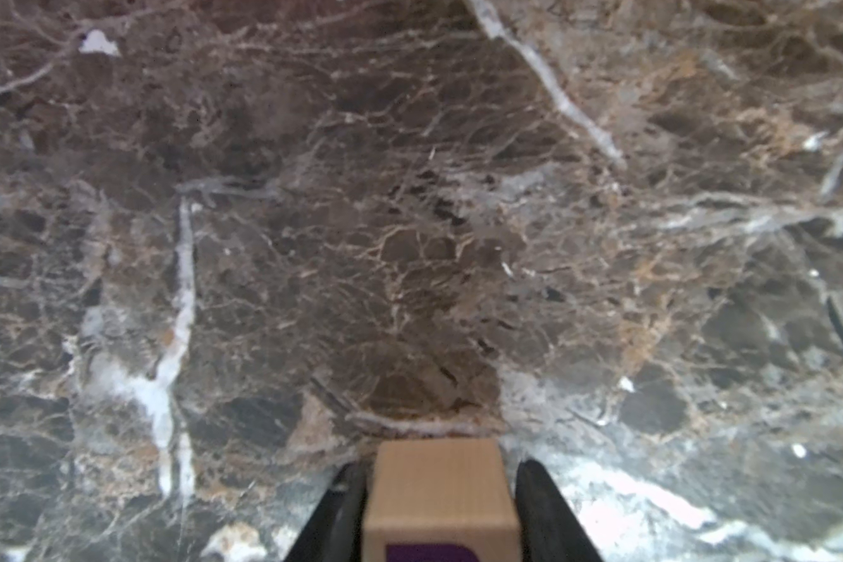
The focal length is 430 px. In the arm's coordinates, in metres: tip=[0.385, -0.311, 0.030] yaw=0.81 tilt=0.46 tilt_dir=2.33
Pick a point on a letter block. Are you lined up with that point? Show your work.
Letter block: pixel (439, 502)
Spot straight below the gripper: (434, 480)
Gap right in the image ≈ 0.001 m
Gap up in the image ≈ 0.005 m, ignoring height (the point only appears below the landing spot because of the viewpoint)
Image right, in the arm's axes = (cos(yaw), sin(yaw)) = (cos(0.81), sin(0.81)) = (0.689, 0.724)
Image up, in the arm's axes = (-sin(yaw), cos(yaw)) = (-0.724, 0.689)
Move = gap right · image right + gap up · image up = 0.001 · (0.689, 0.724) + 0.005 · (-0.724, 0.689) = (-0.003, 0.004) m
Target = tip + move = (0.385, -0.311) + (-0.003, 0.004) = (0.382, -0.307) m
Distance to move = √((-0.003)² + 0.004²) = 0.005 m
Lined up (within 0.02 m)? 0.005 < 0.02, so yes
